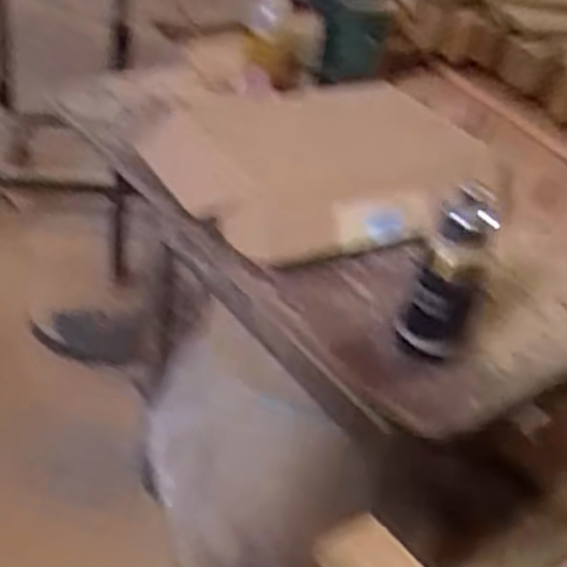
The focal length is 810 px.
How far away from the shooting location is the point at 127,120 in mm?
1383

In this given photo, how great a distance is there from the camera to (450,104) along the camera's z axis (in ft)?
4.161

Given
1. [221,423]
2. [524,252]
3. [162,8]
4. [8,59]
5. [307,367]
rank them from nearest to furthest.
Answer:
[307,367] < [524,252] < [221,423] < [162,8] < [8,59]

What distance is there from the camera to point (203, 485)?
1.339m

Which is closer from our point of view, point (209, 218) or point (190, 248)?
point (209, 218)

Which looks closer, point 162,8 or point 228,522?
point 228,522

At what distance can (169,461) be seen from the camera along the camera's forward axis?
134.7 cm

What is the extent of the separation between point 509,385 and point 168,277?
1.332 meters

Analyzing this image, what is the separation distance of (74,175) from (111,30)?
0.622m

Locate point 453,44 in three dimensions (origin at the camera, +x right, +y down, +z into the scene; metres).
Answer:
(0.279, -0.393, 1.356)

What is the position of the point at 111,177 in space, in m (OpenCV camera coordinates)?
(-0.458, -0.281, 2.146)

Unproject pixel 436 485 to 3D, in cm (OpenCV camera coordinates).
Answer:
(26.3, 34.8, 141.4)

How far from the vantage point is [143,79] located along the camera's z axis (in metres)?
1.429

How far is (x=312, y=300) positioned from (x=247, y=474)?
466 mm

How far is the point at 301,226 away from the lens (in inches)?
42.93

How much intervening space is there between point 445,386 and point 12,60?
76.20 inches

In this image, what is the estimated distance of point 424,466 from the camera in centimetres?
139.9

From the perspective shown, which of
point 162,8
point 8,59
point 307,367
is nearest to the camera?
point 307,367

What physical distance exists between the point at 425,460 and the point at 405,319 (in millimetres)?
588

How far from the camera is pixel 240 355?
75.34 inches

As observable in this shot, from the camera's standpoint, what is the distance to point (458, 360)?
2.781ft

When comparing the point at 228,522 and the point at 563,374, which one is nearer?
the point at 563,374

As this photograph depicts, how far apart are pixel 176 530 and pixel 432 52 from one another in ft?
2.993
